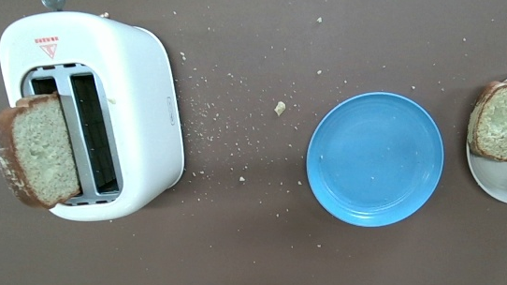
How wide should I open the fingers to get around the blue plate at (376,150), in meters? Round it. 0.20 m.
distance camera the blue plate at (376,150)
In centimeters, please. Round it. 54 cm.
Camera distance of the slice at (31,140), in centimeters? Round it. 34 cm.
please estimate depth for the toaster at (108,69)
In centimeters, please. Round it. 37 cm.
